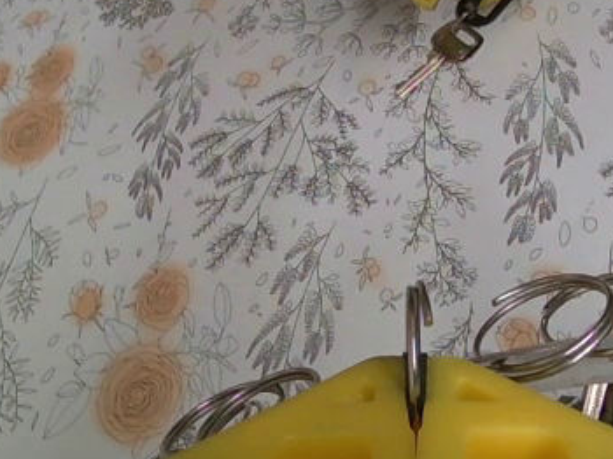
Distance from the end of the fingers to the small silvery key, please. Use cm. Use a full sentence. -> Distance from the claw tips to the small silvery key is estimated at 26.8 centimetres.
